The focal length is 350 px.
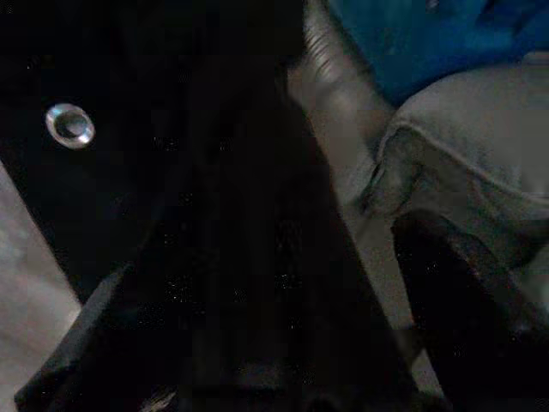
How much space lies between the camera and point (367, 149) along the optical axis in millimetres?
501

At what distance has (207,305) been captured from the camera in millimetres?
80

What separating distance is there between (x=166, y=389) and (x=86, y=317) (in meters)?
0.021

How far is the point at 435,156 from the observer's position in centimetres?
38.0

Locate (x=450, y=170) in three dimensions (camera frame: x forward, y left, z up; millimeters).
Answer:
(364, -185, 33)

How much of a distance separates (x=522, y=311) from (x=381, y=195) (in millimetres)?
467

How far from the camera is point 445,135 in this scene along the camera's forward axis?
14.16 inches

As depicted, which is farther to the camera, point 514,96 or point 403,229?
point 514,96

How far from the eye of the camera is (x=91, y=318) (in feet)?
0.197

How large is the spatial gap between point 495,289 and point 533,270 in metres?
0.299

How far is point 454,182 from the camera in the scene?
367mm

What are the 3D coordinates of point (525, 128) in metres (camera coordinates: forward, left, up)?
(0.308, -0.223, 0.065)

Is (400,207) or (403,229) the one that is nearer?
(403,229)

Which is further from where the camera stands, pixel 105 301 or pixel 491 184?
pixel 491 184

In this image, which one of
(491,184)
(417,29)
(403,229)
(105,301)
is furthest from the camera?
(417,29)

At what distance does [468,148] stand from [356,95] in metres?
0.246

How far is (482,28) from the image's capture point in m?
0.357

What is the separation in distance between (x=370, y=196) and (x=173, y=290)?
494 millimetres

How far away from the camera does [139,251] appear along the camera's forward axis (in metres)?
0.072

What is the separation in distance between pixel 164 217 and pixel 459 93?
0.381 m

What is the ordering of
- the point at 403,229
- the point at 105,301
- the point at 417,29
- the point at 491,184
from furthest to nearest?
the point at 417,29
the point at 491,184
the point at 403,229
the point at 105,301

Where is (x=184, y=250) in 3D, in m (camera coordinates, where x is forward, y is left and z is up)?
(0.080, 0.021, -0.011)

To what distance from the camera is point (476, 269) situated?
6.8 cm
